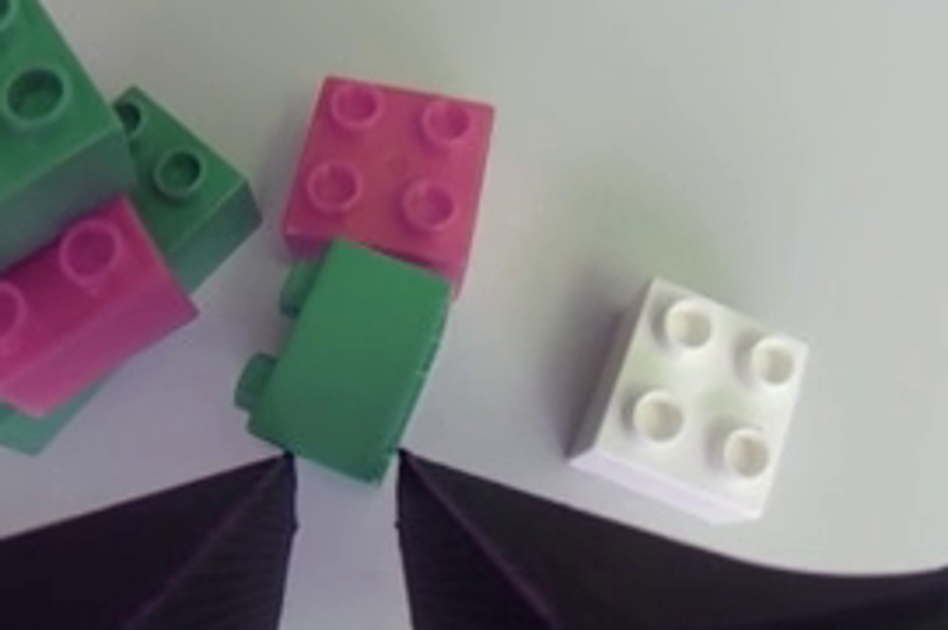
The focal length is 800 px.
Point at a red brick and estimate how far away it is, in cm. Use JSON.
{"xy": [390, 176], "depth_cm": 13.3}
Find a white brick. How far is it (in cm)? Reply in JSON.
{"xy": [694, 404], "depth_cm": 11.7}
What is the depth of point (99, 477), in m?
0.14
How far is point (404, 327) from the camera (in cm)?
11.2
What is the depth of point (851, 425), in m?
0.13
